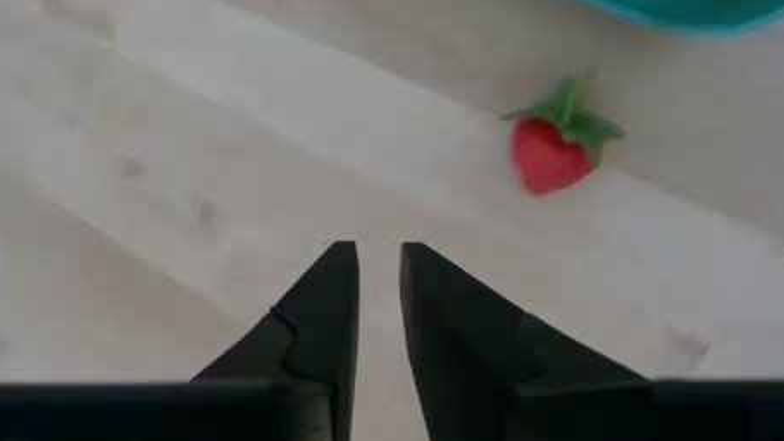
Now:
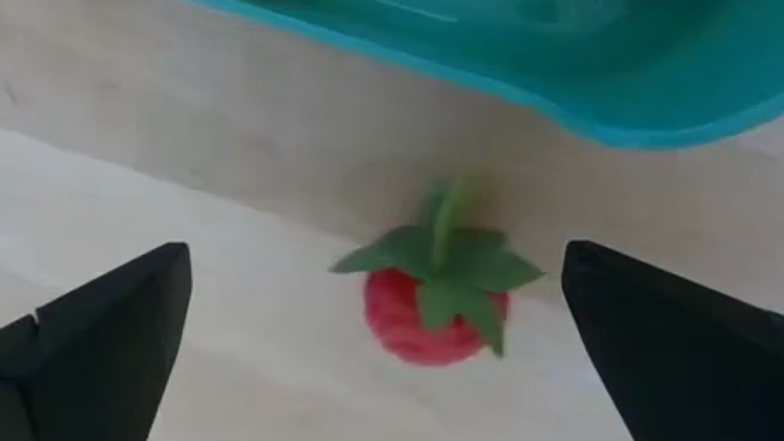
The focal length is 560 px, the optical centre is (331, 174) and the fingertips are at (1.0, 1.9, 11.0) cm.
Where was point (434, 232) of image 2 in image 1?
[565, 102]
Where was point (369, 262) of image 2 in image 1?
[522, 119]
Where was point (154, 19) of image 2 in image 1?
out of view
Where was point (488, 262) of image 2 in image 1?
[592, 126]
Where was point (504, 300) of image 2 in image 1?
[600, 148]
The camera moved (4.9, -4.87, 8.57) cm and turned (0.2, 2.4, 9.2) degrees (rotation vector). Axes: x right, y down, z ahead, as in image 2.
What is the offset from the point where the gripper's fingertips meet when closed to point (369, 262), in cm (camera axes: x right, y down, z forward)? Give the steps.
Match in image 1: (522, 119)
Lens distortion: small
Without the rotation = (522, 119) rotated by (-0.2, -2.4, -9.2) degrees = (485, 94)
Shift in y = 94 - 262 = -168 px
Pixels from centre = 94 - 174 = -80 px
Depth = (focal length * move down - pixels from centre * move ahead) / shift = (560 * (-4.87) - (-80) * 8.57) / (-168) = (-2727.2 - (-685.6)) / (-168) = -2041.6 / (-168) = 12.2 cm
Right of the camera = (x - centre x) * depth / focal length = (369 - 331) * 12.2 / 560 = 0.8 cm
Down from the camera = (y - centre y) * depth / focal length = (262 - 174) * 12.2 / 560 = 1.9 cm
Offset = (right, down, depth) - fingertips = (0.8, 1.9, 12.2) - (1.0, 1.9, 11.0) = (-0.2, 0.0, 1.2) cm
Between the fingers? maybe
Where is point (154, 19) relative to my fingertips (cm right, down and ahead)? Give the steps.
Match in image 1: out of view, so can't triangulate
Depth by eye ~ 14.7 cm
Right of the camera = (x - centre x) * depth / focal length = (154 - 331) * 14.7 / 560 = -4.6 cm
Down from the camera = (y - centre y) * depth / focal length = (19 - 174) * 14.7 / 560 = -4.1 cm
Offset = (right, down, depth) - fingertips = (-4.6, -4.1, 14.7) - (1.0, 1.9, 11.0) = (-5.6, -6.0, 3.7) cm
Between the fingers? no
